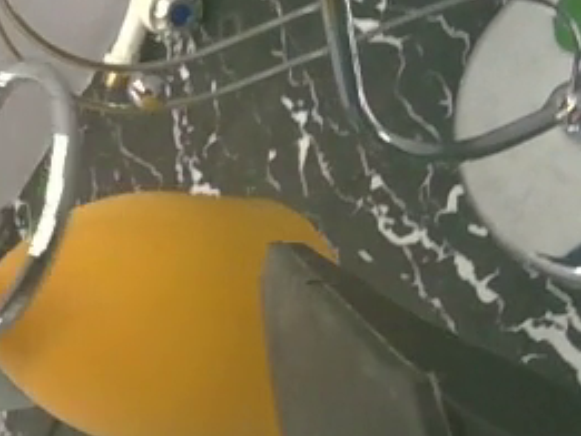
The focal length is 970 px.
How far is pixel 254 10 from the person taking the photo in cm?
62.0

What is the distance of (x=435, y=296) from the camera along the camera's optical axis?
0.504 m

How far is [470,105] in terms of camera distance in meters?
0.481

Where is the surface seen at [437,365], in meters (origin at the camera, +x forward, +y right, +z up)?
(0.095, 0.013, -0.013)

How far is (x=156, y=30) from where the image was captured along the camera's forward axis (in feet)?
2.090

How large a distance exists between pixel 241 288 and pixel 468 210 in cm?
23.8

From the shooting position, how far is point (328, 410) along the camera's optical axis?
11.7cm

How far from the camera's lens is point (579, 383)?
17.75 inches

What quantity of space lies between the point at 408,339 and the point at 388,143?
0.431 meters

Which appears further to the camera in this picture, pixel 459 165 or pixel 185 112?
pixel 185 112

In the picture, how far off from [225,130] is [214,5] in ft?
0.291

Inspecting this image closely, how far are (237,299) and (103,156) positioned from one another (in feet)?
1.547

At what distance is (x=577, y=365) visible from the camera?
45.2cm

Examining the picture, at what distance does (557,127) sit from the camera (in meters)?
0.446

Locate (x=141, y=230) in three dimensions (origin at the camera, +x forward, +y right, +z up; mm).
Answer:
(274, -43, -4)

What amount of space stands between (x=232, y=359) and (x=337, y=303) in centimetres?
16.6

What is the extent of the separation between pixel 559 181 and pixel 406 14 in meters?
0.138

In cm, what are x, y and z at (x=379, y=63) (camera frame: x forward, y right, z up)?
(54.3, 4.6, 8.4)

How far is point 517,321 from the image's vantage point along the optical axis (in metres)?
0.473

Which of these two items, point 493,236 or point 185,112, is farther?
point 185,112
